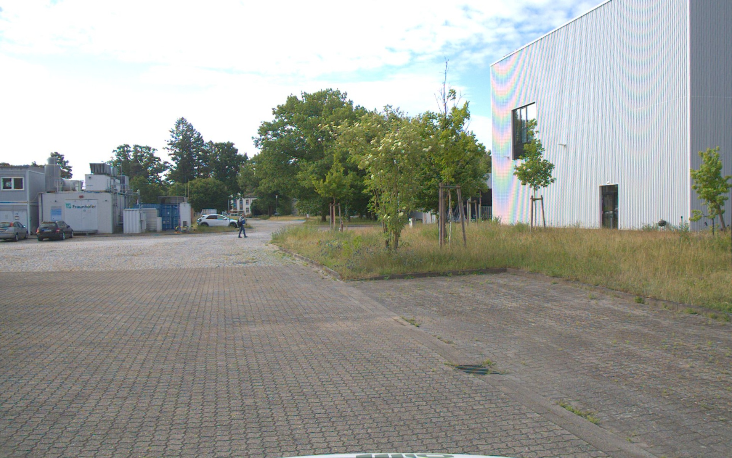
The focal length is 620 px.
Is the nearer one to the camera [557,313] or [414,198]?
[557,313]

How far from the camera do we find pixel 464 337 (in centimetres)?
837

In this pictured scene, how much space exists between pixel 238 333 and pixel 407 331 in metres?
2.46

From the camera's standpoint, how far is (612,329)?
27.9ft

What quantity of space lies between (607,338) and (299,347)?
3.98 m

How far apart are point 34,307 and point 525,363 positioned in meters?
8.87

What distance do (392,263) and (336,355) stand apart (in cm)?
830

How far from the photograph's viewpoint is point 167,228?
6149 cm

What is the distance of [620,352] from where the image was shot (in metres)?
7.16

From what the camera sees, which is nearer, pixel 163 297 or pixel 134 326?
pixel 134 326

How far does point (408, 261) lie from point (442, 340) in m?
7.42

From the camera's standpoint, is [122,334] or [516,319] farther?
[516,319]

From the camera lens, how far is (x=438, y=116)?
17.8 meters

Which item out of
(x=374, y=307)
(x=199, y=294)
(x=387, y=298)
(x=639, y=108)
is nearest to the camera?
(x=374, y=307)

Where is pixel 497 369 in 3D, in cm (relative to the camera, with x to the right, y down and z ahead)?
(136, 148, 666)

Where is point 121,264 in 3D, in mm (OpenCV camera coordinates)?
(-8580, 1270, 21070)

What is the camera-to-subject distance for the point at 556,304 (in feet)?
34.9

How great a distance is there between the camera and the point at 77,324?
9.47 metres

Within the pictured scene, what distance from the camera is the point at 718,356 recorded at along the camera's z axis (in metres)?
6.81

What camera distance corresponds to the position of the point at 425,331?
8862mm

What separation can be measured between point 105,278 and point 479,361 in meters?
12.1

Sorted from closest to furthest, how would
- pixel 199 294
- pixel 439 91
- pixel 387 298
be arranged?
pixel 387 298 → pixel 199 294 → pixel 439 91

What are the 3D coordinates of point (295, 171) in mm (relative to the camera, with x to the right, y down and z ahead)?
(-9692, -6561, 78136)
